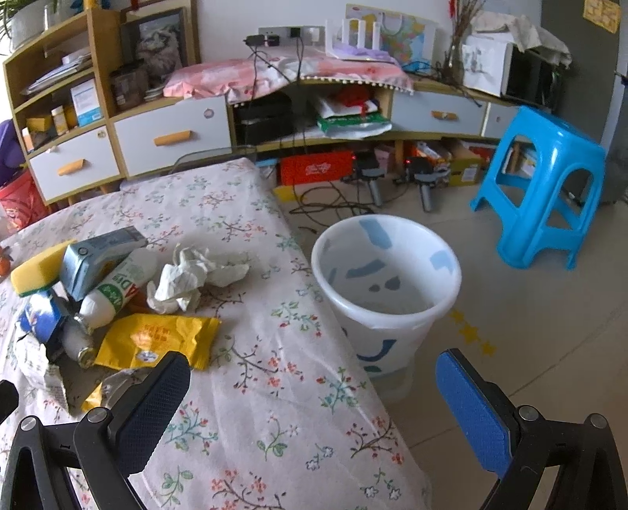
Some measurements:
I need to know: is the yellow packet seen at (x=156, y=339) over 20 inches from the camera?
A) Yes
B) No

B

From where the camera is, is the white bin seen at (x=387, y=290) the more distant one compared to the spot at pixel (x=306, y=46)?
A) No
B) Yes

A

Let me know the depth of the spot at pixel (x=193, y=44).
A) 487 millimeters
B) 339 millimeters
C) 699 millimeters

C

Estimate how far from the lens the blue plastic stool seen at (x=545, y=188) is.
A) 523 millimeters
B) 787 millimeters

A

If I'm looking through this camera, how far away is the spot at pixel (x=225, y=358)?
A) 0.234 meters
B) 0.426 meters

A

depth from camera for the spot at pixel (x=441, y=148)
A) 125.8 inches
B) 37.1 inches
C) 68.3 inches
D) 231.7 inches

B

